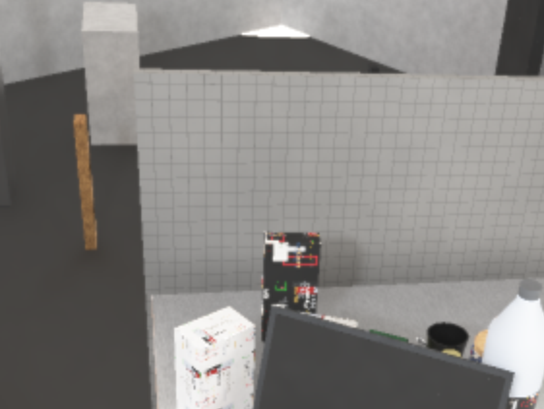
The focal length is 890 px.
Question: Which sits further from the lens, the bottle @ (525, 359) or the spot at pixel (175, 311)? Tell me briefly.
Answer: The spot at pixel (175, 311), by depth.

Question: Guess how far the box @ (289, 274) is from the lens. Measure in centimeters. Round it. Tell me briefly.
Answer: I'd say 147 cm.

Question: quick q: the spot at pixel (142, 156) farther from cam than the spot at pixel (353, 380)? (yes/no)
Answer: yes

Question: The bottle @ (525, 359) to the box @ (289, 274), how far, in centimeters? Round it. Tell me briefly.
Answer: Roughly 46 cm.

